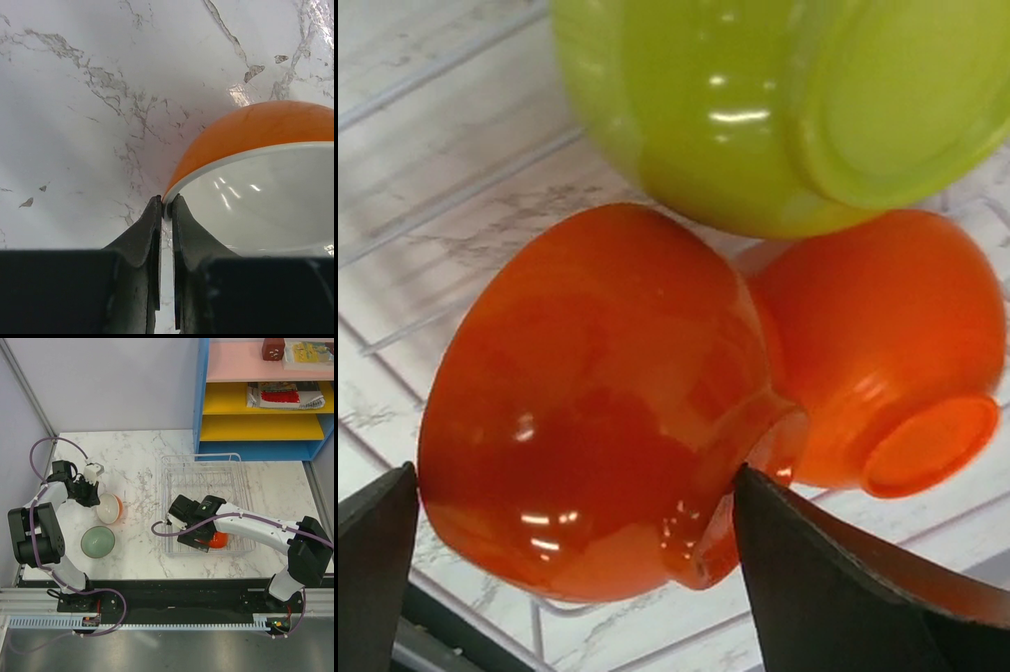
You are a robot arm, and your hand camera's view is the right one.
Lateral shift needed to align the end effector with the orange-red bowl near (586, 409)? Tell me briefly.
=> 3 millimetres right or so.
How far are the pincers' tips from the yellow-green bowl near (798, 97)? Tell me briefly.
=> Something like 91 millimetres.
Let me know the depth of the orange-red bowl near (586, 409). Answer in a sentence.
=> Its depth is about 126 millimetres.
